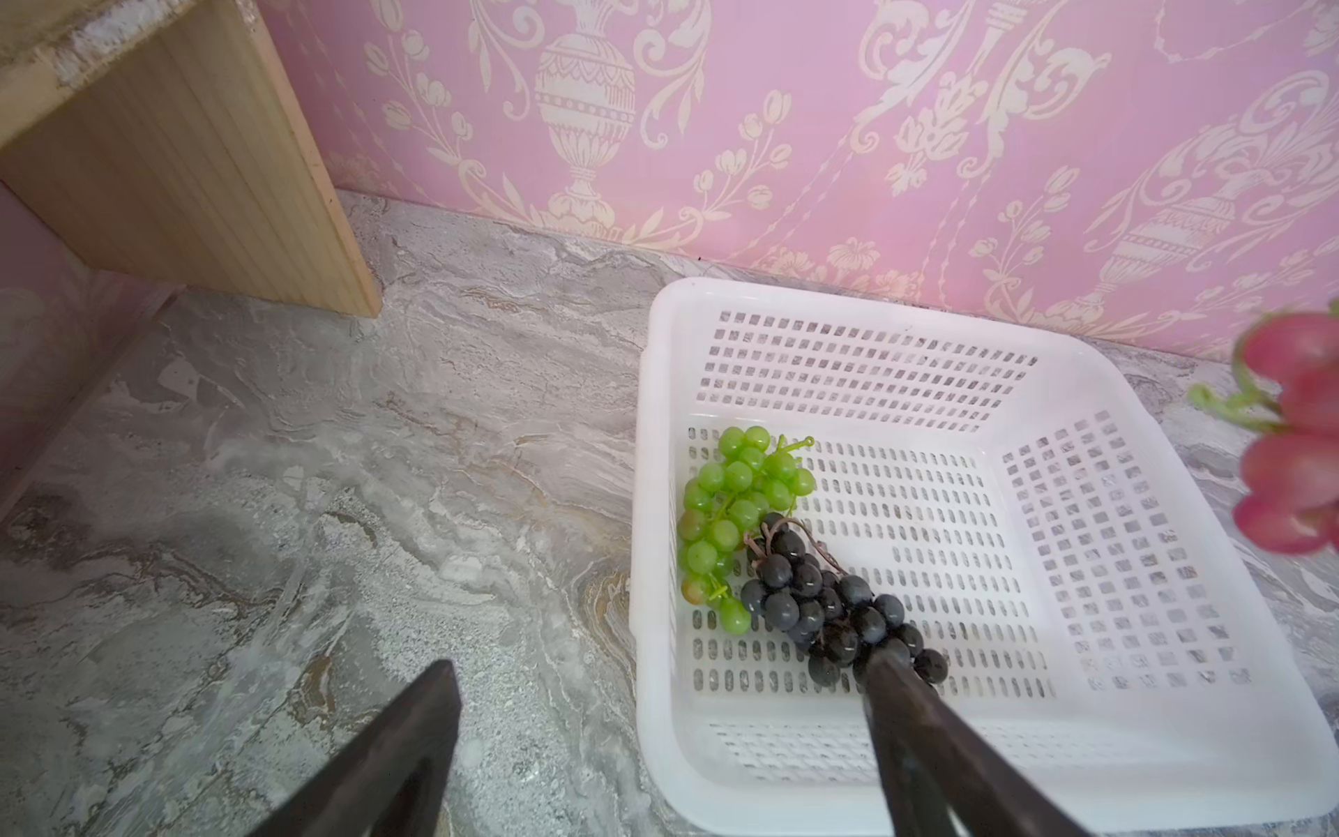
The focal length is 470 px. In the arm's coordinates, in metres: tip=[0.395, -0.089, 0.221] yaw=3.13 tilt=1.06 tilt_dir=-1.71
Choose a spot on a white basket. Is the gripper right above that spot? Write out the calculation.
White basket: at (1006, 498)
Where the gripper would land: (586, 715)
Error right in the picture ≈ 0.328 m
Error up in the picture ≈ 0.142 m
Picture right, in the arm's axes = (cos(yaw), sin(yaw)) = (cos(3.13), sin(3.13)) = (-1.000, 0.012)
Picture up, in the arm's axes = (-sin(yaw), cos(yaw)) = (-0.012, -1.000)
Move = error right · picture right + error up · picture up = 0.328 · (-1.000, 0.012) + 0.142 · (-0.012, -1.000) = (-0.330, -0.138) m
Target = tip + move = (0.395, -0.089) + (-0.330, -0.138) = (0.065, -0.227) m
Length of the move = √((-0.330)² + (-0.138)²) = 0.358 m
Lined up (within 0.02 m)? 0.358 ≥ 0.02, so no
